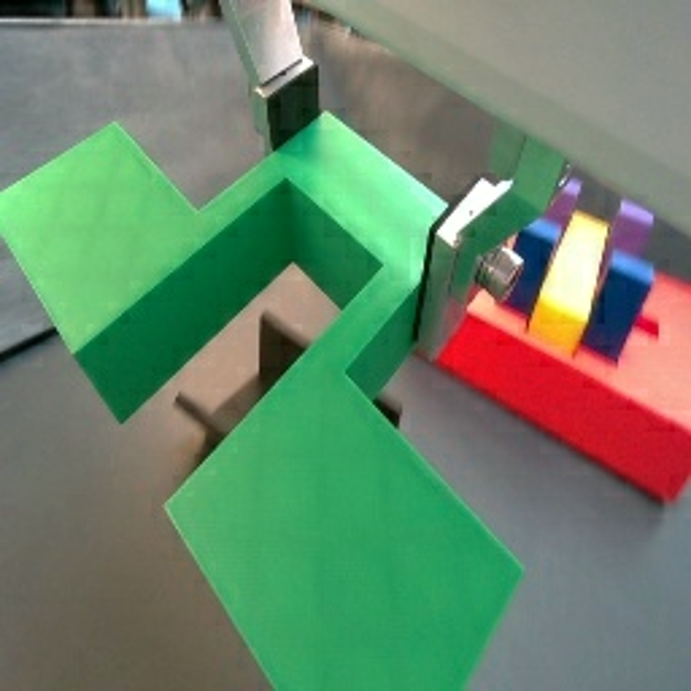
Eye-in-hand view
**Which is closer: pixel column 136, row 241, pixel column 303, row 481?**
Pixel column 303, row 481 is in front.

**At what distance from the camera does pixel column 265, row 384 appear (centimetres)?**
Looks like 33.7 cm.

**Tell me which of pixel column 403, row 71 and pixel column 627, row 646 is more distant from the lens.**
Pixel column 403, row 71 sits farther back.

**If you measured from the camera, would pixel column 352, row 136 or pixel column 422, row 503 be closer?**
It looks like pixel column 422, row 503 is nearer.

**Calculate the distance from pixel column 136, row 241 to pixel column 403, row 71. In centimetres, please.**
roughly 60.5 cm

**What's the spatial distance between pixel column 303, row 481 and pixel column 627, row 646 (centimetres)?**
25.5 cm

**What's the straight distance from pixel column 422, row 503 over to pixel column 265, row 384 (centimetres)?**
Straight line: 25.3 cm.

